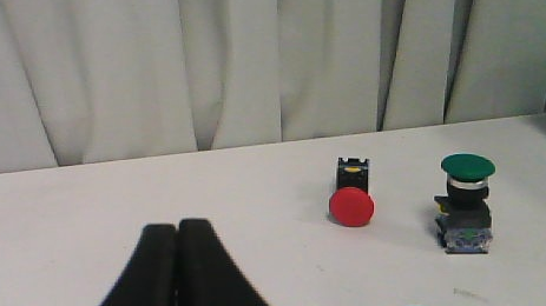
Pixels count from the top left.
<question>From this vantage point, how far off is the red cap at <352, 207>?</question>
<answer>51.1 cm</answer>
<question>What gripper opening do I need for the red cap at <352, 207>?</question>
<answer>3.7 cm</answer>
